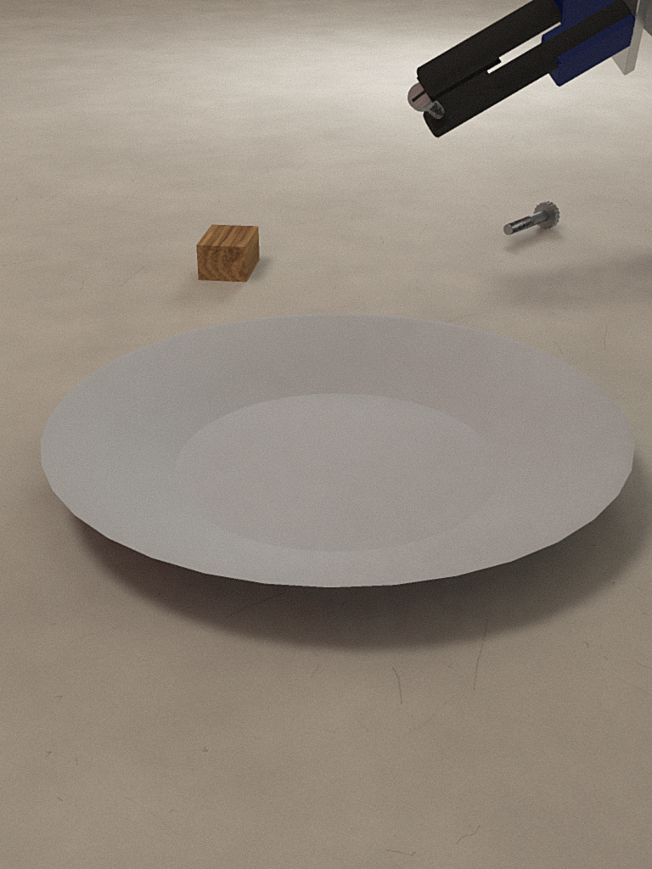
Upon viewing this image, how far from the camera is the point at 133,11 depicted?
1428 millimetres

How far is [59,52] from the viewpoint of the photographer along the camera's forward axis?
3.786ft

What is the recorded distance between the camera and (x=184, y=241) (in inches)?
23.83

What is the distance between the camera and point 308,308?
517 mm

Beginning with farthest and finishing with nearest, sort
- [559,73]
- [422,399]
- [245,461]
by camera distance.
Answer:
[559,73] > [422,399] > [245,461]

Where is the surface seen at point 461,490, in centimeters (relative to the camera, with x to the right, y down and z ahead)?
(4.3, 1.8, 36.4)

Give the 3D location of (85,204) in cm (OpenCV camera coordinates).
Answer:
(-14.0, -13.4, 66.7)

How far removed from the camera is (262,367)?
434 millimetres

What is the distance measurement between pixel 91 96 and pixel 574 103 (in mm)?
397

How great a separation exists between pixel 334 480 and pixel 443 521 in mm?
42

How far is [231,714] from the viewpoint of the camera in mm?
277

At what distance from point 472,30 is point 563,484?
1.038 meters

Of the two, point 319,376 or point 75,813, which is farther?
point 319,376

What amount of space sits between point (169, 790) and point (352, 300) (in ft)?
1.013

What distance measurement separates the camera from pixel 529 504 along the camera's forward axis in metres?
0.343

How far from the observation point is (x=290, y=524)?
34.6cm

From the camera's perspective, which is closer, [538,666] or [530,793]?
[530,793]
